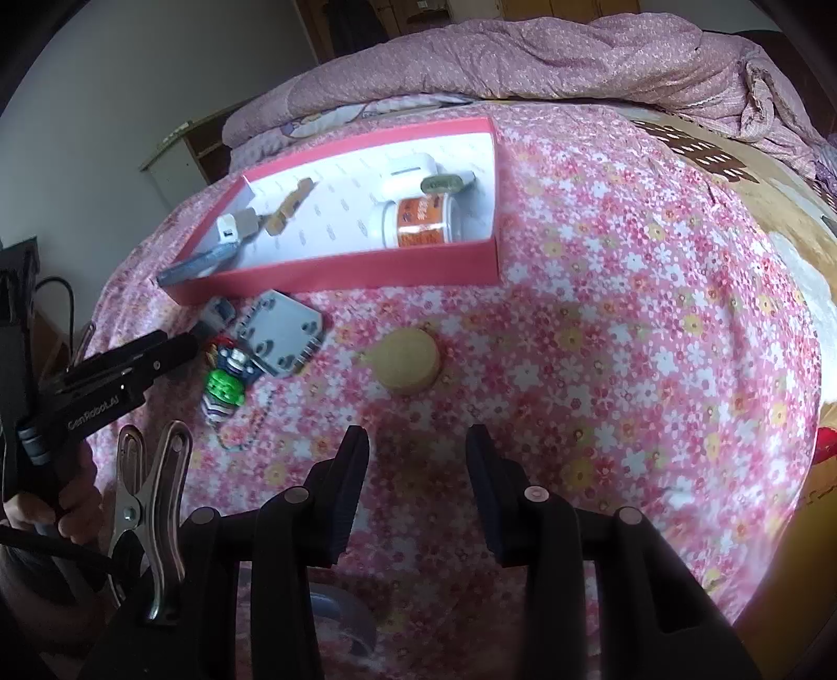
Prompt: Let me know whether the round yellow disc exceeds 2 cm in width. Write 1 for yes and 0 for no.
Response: 1

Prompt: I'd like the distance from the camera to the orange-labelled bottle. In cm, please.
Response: Its depth is about 14.7 cm.

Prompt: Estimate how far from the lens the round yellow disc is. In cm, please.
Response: The round yellow disc sits about 14.4 cm away.

